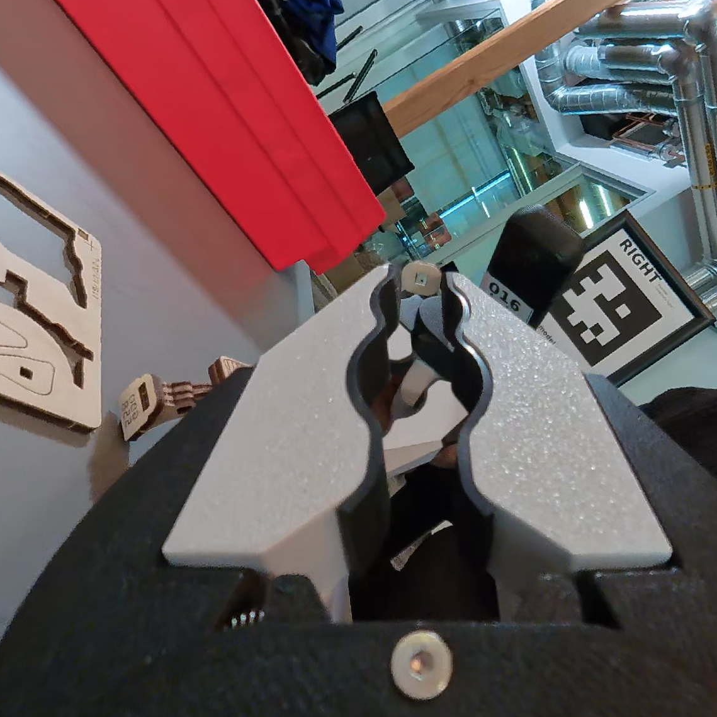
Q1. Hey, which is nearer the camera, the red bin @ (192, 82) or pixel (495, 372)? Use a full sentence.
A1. The red bin @ (192, 82) and pixel (495, 372) differ in depth, and the closer of them is pixel (495, 372).

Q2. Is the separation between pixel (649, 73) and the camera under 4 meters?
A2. yes

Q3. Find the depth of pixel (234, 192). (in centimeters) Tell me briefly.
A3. The distance from the camera to pixel (234, 192) is 38.9 centimeters.

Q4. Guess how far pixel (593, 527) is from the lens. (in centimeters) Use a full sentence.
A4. Seen from the camera, pixel (593, 527) lies at a depth of 6.6 centimeters.

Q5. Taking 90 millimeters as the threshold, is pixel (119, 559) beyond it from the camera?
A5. no

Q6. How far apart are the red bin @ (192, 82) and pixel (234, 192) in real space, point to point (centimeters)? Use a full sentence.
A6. The distance separating the red bin @ (192, 82) and pixel (234, 192) is roughly 7.7 centimeters.

